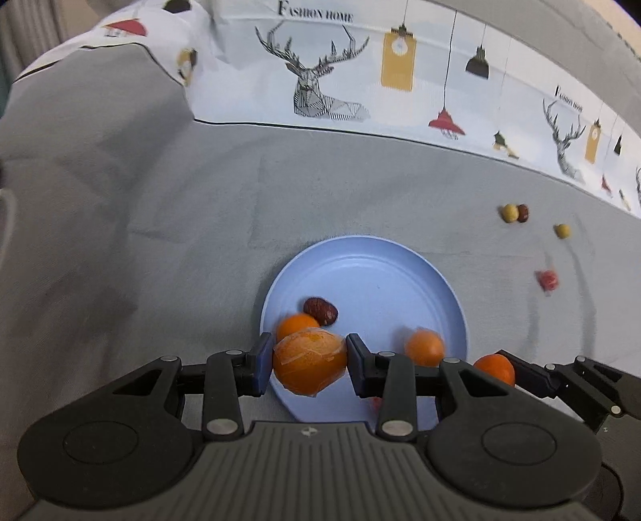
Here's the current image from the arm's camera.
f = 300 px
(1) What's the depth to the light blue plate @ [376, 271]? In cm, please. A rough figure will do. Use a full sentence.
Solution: The light blue plate @ [376, 271] has a depth from the camera of 30 centimeters.
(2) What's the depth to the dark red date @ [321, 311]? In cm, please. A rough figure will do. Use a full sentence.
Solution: The dark red date @ [321, 311] has a depth from the camera of 26 centimeters.
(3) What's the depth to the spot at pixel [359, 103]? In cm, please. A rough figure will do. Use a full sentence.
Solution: The spot at pixel [359, 103] has a depth from the camera of 44 centimeters.
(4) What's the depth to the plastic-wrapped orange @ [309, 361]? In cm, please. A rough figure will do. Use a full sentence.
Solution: The plastic-wrapped orange @ [309, 361] has a depth from the camera of 13 centimeters.
